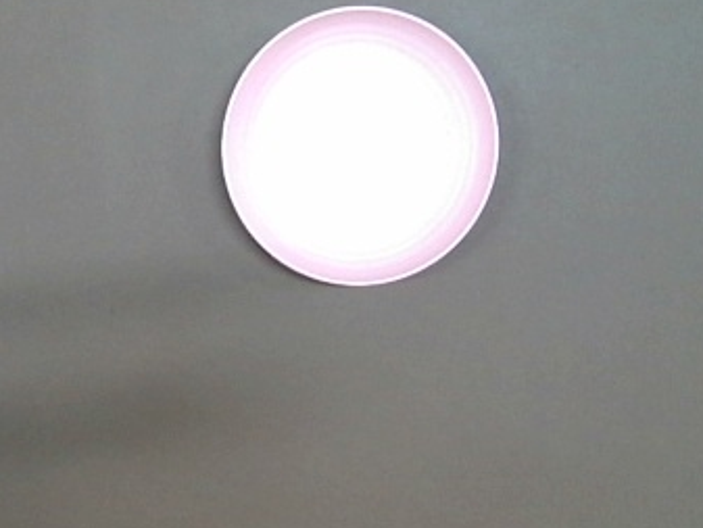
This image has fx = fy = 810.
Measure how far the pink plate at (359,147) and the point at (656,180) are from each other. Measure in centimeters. The distance from the pink plate at (359,147) to the point at (656,180) is 22.2 cm.
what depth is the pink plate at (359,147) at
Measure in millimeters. The pink plate at (359,147) appears at a camera distance of 591 mm.
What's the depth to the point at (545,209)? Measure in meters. The z-distance from the camera to the point at (545,209) is 0.621 m.
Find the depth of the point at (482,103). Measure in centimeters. Looking through the camera, the point at (482,103) is about 58.4 cm away.
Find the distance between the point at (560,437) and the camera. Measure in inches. The point at (560,437) sits 25.5 in from the camera.
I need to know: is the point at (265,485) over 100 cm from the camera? nope
